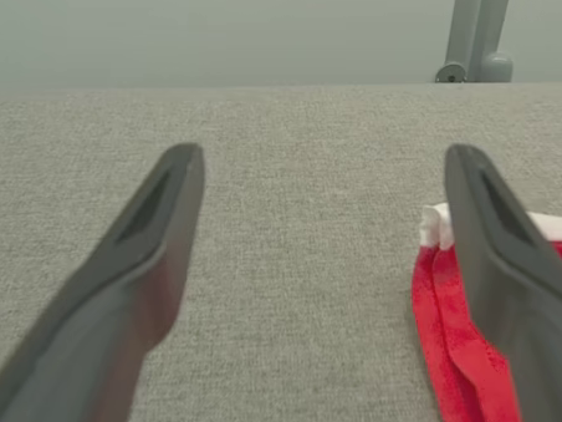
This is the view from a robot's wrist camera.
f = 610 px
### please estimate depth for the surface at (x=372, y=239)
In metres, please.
0.25 metres

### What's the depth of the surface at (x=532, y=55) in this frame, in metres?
0.69 metres

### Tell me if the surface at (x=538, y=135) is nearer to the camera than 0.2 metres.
No

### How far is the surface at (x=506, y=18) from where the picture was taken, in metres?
0.66 metres

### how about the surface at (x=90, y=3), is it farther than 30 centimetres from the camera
Yes

